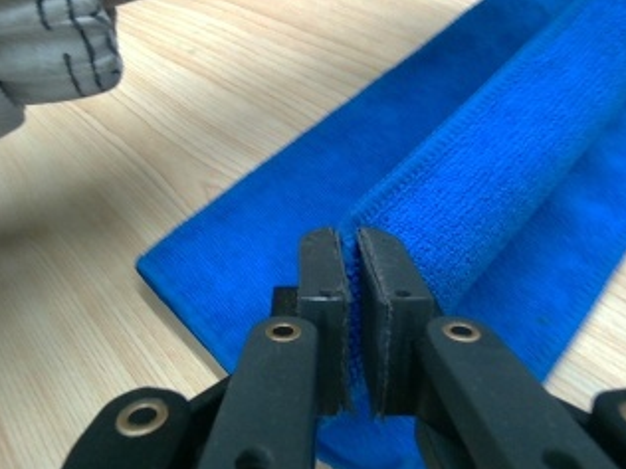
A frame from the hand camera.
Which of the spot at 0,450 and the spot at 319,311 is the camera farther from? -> the spot at 0,450
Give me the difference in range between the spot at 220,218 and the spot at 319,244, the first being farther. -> 3.4 in
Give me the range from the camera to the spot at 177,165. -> 8.8 in
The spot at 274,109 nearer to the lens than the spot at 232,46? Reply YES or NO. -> YES
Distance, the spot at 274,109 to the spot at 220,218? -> 3.4 in
